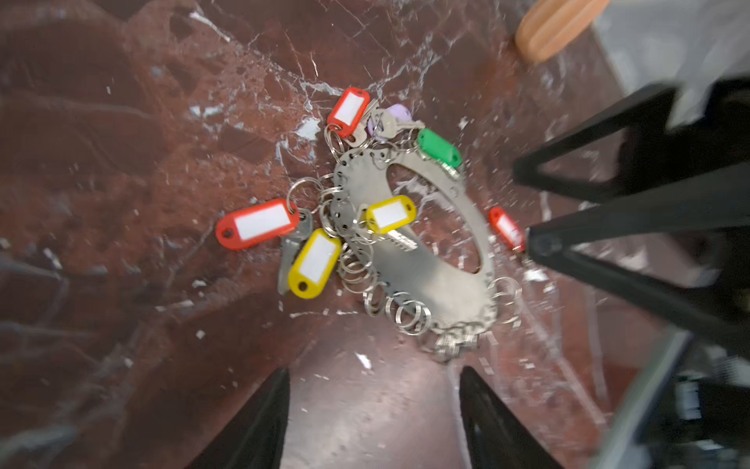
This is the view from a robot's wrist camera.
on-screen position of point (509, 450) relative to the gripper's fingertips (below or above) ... below
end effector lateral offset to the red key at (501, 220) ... 125 mm right
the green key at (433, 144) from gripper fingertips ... 199 mm
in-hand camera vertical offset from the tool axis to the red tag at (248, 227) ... 19 mm up
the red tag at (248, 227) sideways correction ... 74 mm left
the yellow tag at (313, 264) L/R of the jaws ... left
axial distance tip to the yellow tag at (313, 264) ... 78 mm
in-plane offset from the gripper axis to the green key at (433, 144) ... 57 mm right, 49 mm up
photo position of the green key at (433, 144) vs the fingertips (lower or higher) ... higher
